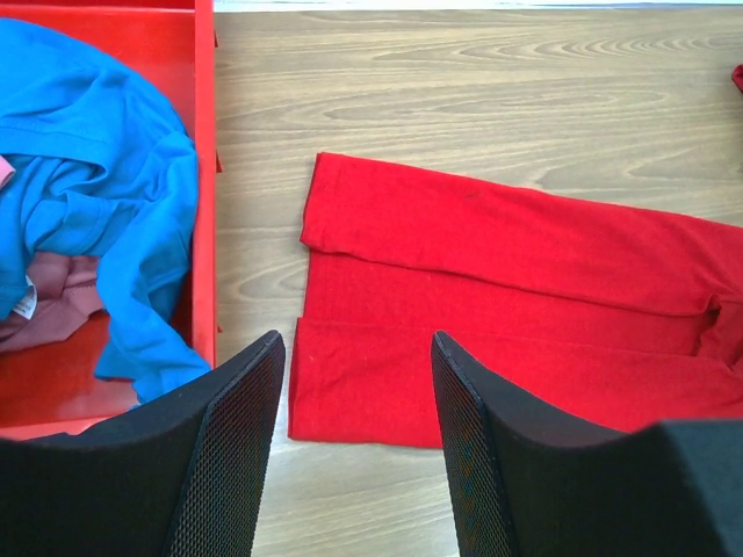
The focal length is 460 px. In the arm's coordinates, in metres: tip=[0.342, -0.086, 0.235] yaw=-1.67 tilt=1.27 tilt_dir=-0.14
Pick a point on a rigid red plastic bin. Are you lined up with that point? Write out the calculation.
Rigid red plastic bin: at (160, 37)
Spot straight below the gripper: (330, 415)
Error right in the image ≈ -0.180 m
Error up in the image ≈ 0.354 m
Image right, in the arm's axes = (cos(yaw), sin(yaw)) = (cos(-1.67), sin(-1.67)) = (-0.099, -0.995)
Image up, in the arm's axes = (-sin(yaw), cos(yaw)) = (0.995, -0.099)
Move = error right · image right + error up · image up = -0.180 · (-0.099, -0.995) + 0.354 · (0.995, -0.099) = (0.370, 0.144) m
Target = tip + move = (0.342, -0.086) + (0.370, 0.144) = (0.712, 0.058) m
Distance to move = √(0.370² + 0.144²) = 0.397 m
Lined up (within 0.02 m)? 0.397 ≥ 0.02, so no
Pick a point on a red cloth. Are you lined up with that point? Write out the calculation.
Red cloth: at (605, 306)
Spot straight below the gripper: (330, 415)
Error right in the image ≈ 0.246 m
Error up in the image ≈ 0.097 m
Image right, in the arm's axes = (cos(yaw), sin(yaw)) = (cos(-1.67), sin(-1.67)) = (-0.099, -0.995)
Image up, in the arm's axes = (-sin(yaw), cos(yaw)) = (0.995, -0.099)
Move = error right · image right + error up · image up = 0.246 · (-0.099, -0.995) + 0.097 · (0.995, -0.099) = (0.072, -0.254) m
Target = tip + move = (0.342, -0.086) + (0.072, -0.254) = (0.414, -0.340) m
Distance to move = √(0.072² + (-0.254)²) = 0.264 m
Lined up (within 0.02 m)? 0.264 ≥ 0.02, so no
